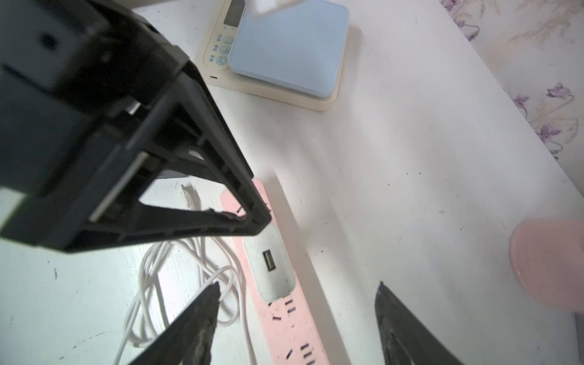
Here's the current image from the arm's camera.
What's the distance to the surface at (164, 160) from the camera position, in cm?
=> 7.2cm
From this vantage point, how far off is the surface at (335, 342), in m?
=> 0.205m
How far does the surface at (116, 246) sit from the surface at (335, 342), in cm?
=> 21.2cm
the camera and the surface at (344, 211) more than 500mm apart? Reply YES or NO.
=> NO
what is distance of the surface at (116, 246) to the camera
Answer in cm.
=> 7.4cm
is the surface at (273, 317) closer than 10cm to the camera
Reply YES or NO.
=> NO
